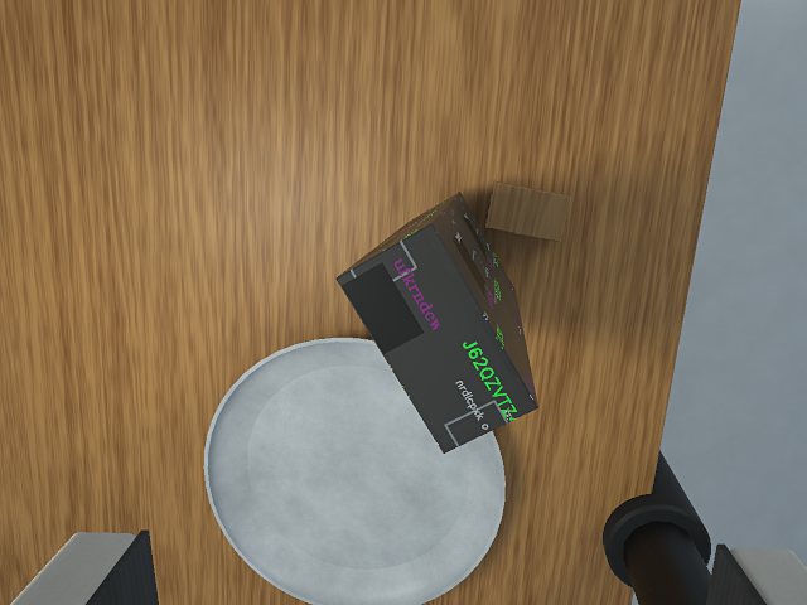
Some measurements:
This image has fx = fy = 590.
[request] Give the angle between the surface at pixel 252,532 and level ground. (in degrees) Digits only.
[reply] 29
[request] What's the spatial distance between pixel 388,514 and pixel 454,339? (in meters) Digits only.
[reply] 0.352
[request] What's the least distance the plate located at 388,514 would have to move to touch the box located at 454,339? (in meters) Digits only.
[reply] 0.043
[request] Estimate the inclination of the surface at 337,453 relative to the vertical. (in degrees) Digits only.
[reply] 90
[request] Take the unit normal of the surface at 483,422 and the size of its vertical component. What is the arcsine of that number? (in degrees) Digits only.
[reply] 90
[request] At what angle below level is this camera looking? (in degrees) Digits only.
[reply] 74
